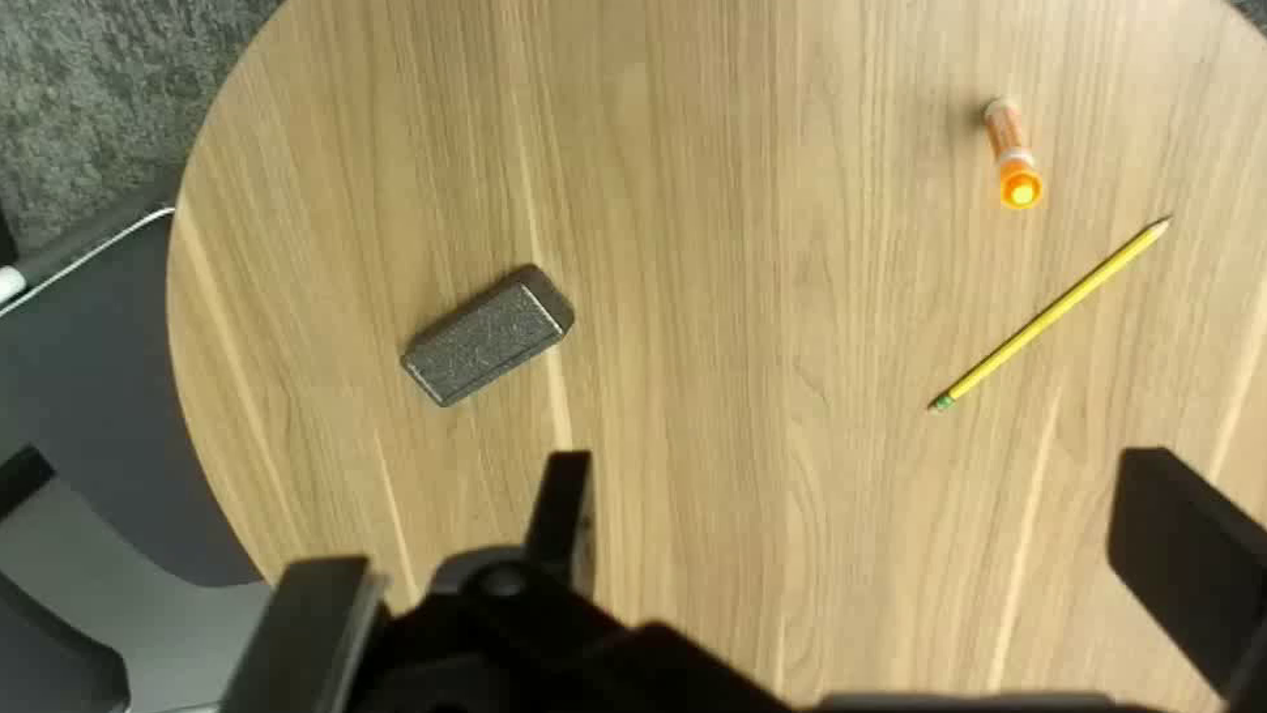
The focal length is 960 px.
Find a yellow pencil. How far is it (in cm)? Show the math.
Pixel: (1053, 310)
Edge pixels: (931, 410), (1169, 219)
Span in the image = √((1169 - 931)² + (410 - 219)²) = 305 px
Physical span ≈ 18.5 cm
Distance from the camera = focal length · physical span / span in the image = 960 · 18.5 / 305 = 58.2 cm
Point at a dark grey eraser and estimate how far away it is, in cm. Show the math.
Pixel: (489, 338)
Edge pixels: (464, 301), (510, 371)
Span in the image = √((510 - 464)² + (371 - 301)²) = 84 px
Physical span ≈ 5.8 cm
Distance from the camera = focal length · physical span / span in the image = 960 · 5.8 / 84 = 66.3 cm
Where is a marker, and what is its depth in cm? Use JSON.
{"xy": [1009, 153], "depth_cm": 49.8}
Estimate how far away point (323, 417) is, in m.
0.778
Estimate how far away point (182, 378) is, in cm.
79.0
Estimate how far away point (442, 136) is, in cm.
62.1
